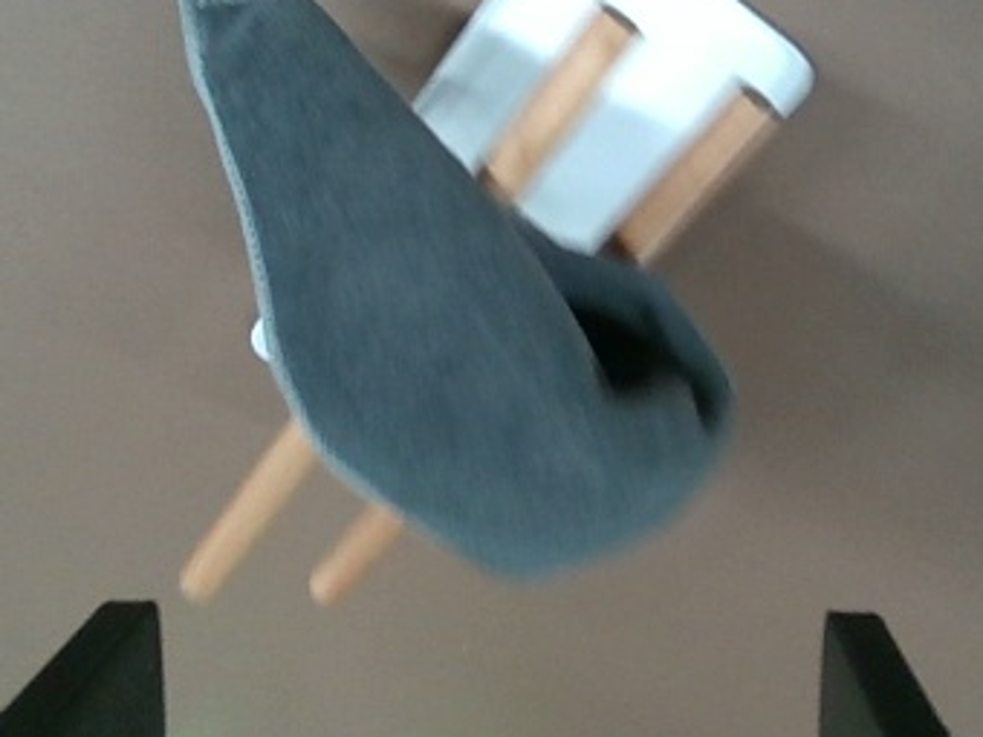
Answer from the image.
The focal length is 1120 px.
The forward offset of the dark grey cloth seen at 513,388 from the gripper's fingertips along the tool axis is 8.2 cm.
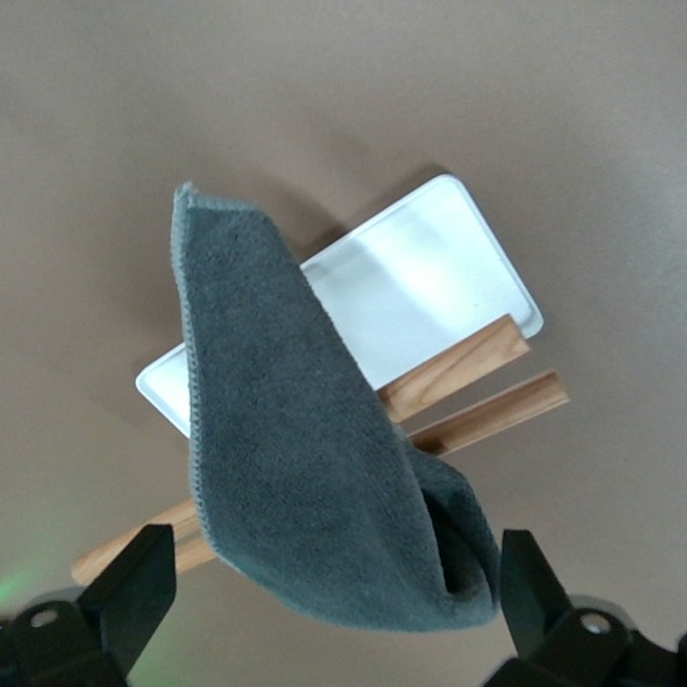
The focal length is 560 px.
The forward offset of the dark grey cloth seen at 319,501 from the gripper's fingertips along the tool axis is 3.1 cm.
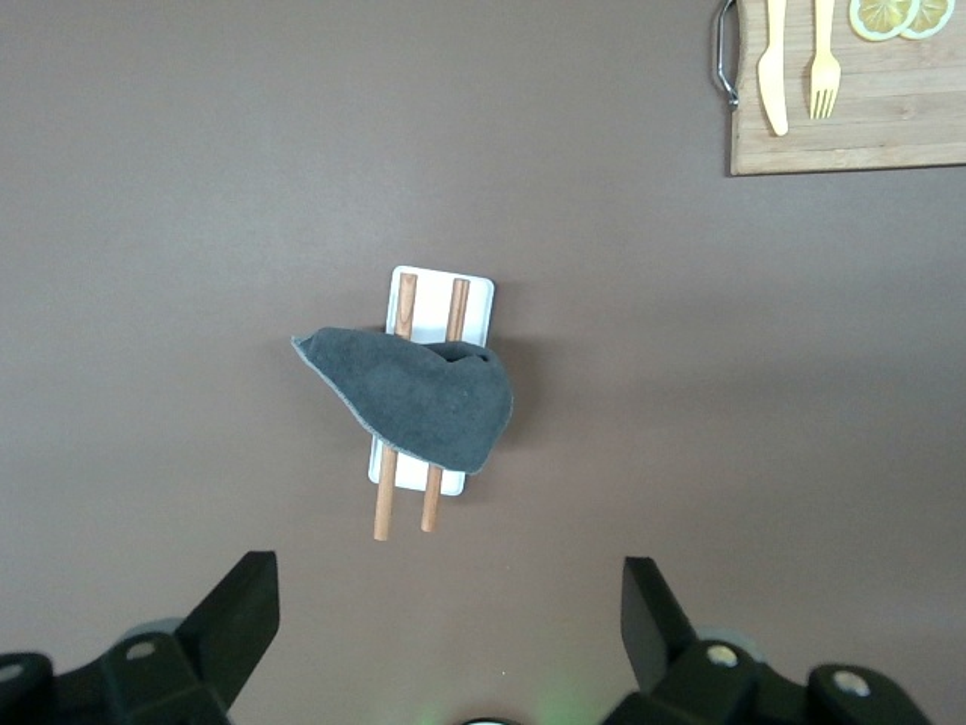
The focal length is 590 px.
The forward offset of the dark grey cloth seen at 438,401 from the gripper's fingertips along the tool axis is 29.9 cm.
